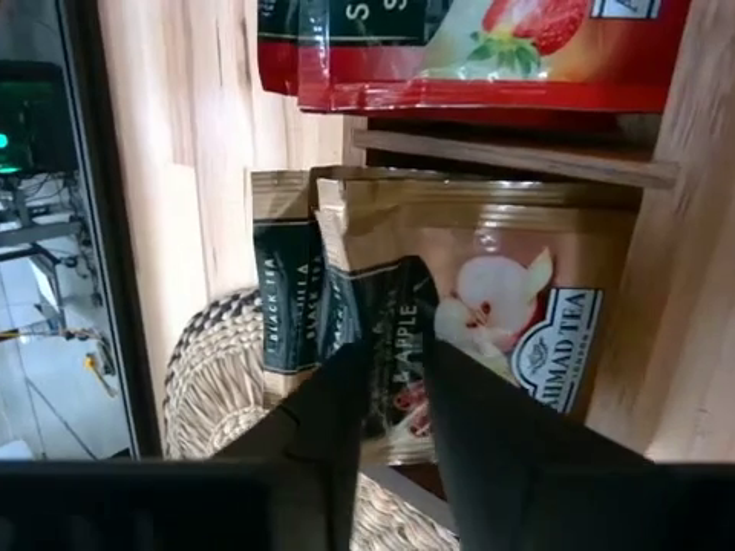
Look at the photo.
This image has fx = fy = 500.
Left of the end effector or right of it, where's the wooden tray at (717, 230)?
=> right
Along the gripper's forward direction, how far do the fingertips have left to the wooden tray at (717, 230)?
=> 1.8 centimeters
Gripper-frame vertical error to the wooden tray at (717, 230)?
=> up: 2.7 centimeters
